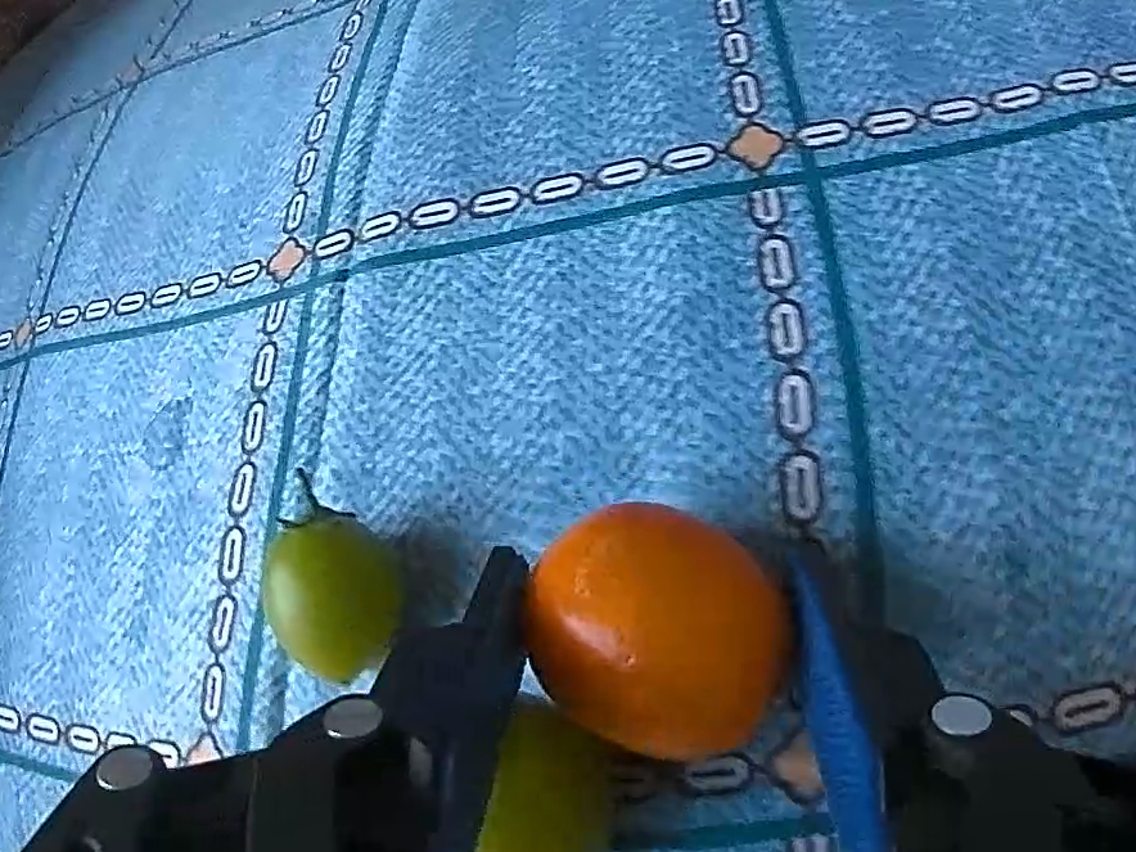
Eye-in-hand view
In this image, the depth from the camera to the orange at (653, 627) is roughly ten centimetres.
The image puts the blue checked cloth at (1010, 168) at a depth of sixteen centimetres.
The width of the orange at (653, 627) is four centimetres.
